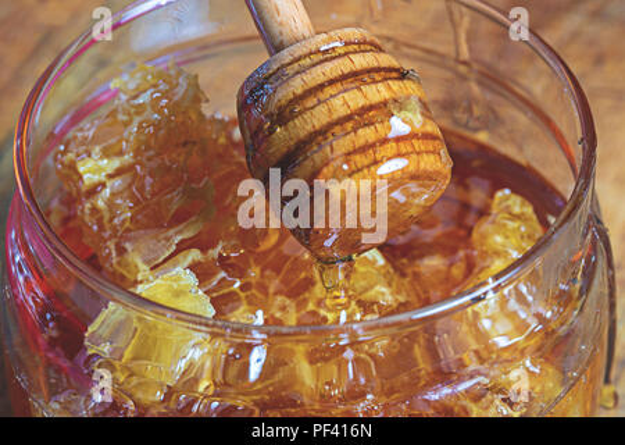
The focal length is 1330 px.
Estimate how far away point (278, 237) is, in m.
0.216
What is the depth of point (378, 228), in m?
0.189
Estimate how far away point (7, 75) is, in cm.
27.7
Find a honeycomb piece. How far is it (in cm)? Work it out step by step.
Pixel: (140, 171)
Edges: (118, 280), (171, 66)
Span in pixels = sqrt((171 - 118)^2 + (280 - 66)^2) = 220 px
Actual span: about 3.7 cm
Distance = focal length * actual span / span in pixels = 1330 * 3.7 / 220 = 22.4 cm
